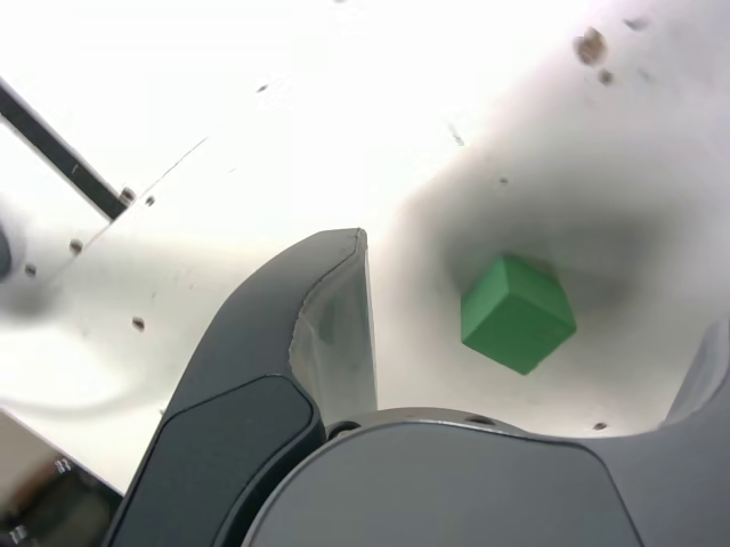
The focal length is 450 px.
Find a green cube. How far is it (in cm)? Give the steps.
Position in the image: (518, 318)
Edge pixels: (478, 283), (552, 350)
Span in the image = √((552 - 478)² + (350 - 283)²) = 100 px
Physical span ≈ 5.1 cm
Distance from the camera = focal length · physical span / span in the image = 450 · 5.1 / 100 = 22.9 cm
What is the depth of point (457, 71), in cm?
19.8
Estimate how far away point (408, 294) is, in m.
0.27
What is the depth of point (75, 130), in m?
0.25
